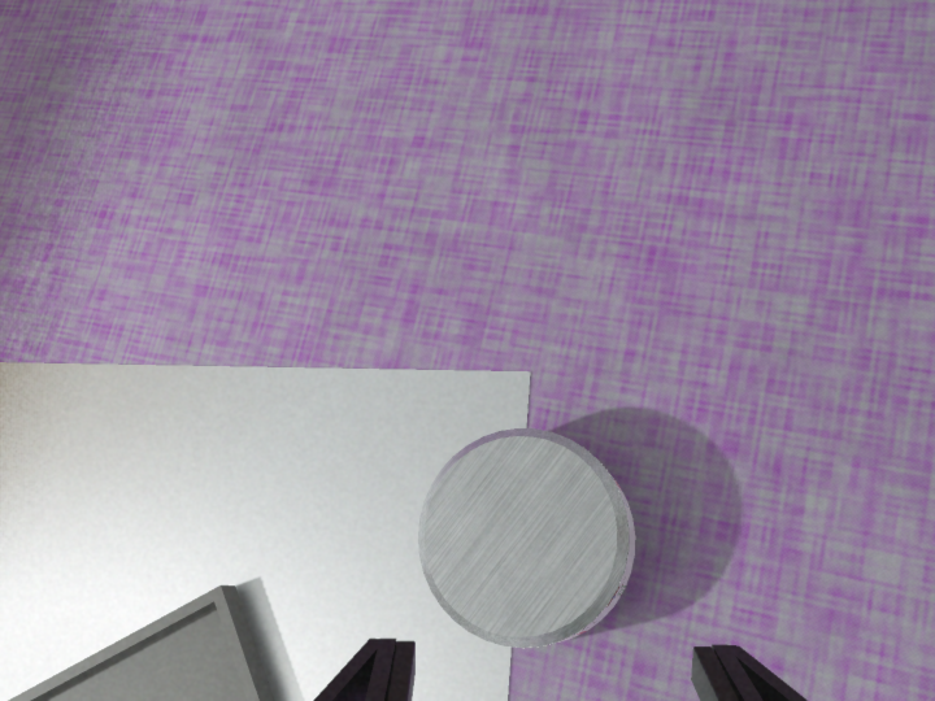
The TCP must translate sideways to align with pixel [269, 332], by 11.3 centimetres left.
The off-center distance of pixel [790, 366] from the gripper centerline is 12.2 centimetres right.
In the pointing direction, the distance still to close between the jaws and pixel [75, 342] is 36.4 centimetres.
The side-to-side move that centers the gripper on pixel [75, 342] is 22.4 centimetres left.
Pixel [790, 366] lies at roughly 36.3 centimetres from the camera.
